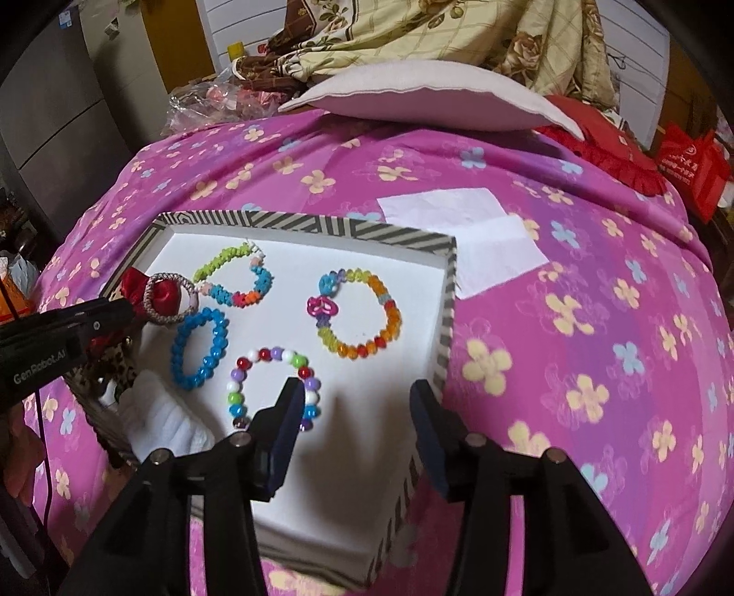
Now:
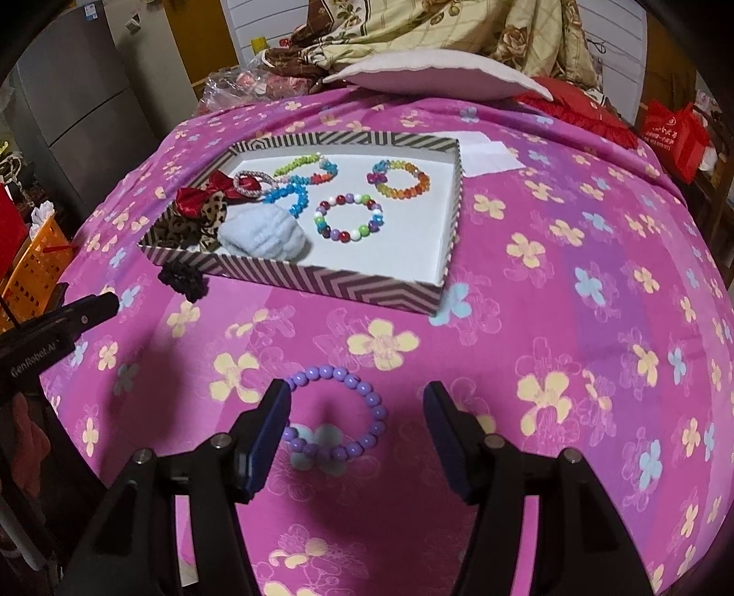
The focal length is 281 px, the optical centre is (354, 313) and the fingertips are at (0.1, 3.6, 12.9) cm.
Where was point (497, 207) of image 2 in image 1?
[498, 368]
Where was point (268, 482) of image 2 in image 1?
out of view
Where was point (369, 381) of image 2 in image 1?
out of view
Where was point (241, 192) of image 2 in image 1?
[152, 316]
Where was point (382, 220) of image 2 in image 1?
[319, 408]
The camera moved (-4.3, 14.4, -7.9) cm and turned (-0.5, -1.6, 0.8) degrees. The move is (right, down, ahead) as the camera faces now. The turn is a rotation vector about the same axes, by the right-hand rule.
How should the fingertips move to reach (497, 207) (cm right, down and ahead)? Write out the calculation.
Same point in image 1: (498, 368)
Lens distortion: too large to triangulate
Estimated depth ~ 24.8 cm
Right of the camera ~ 14.7 cm
Down from the camera ~ -10.9 cm
From the fingertips = (right, down, depth) - fingertips = (14.7, -10.9, 24.8) - (0.1, 3.6, 12.9) = (14.6, -14.5, 11.9) cm
Between the fingers? no
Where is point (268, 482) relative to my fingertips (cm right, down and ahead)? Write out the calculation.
Same point in image 1: out of view, so can't triangulate
Estimated depth ~ 14.7 cm
Right of the camera ~ -5.4 cm
Down from the camera ~ 10.6 cm
From the fingertips = (right, down, depth) - fingertips = (-5.4, 10.6, 14.7) - (0.1, 3.6, 12.9) = (-5.5, 7.0, 1.8) cm
Between the fingers? no
